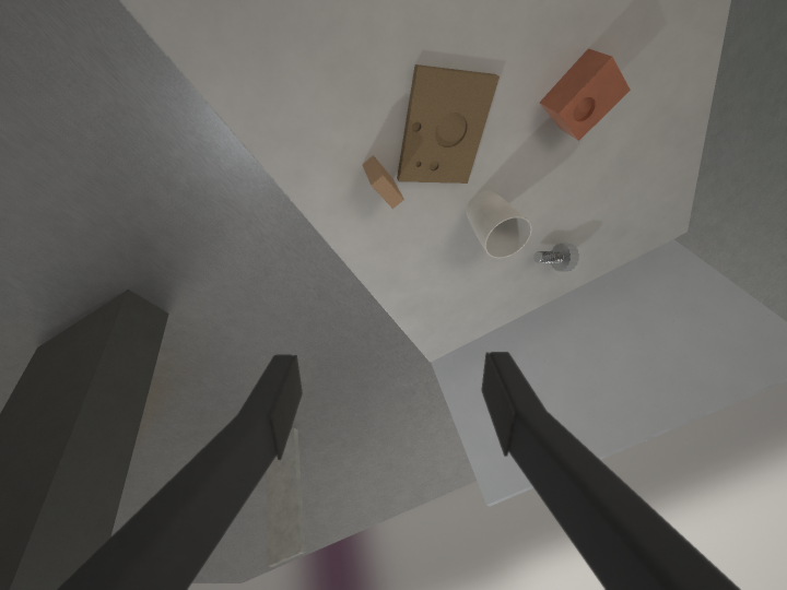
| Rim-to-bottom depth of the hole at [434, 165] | 0.4 centimeters |
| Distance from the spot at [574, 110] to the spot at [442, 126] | 15.6 centimeters |
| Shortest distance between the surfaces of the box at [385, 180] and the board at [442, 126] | 0.5 centimeters |
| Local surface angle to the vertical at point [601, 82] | 90 deg |
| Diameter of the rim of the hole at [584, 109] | 2.7 centimeters |
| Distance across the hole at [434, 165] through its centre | 1.3 centimeters |
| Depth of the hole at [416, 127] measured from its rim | 0.6 centimeters |
